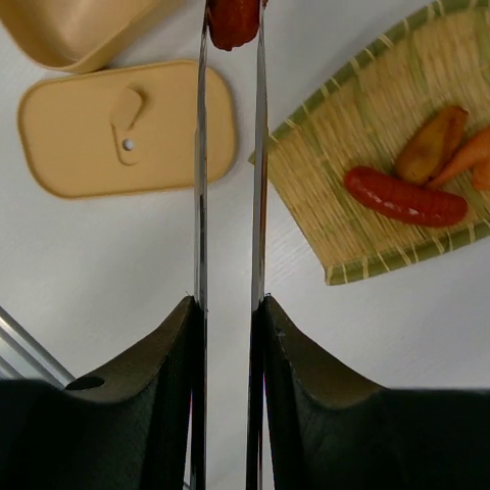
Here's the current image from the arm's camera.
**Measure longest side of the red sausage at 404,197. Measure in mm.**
About 92 mm.

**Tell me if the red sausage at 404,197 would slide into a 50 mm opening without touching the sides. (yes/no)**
Yes.

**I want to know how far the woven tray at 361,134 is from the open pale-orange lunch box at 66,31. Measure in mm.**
About 250 mm.

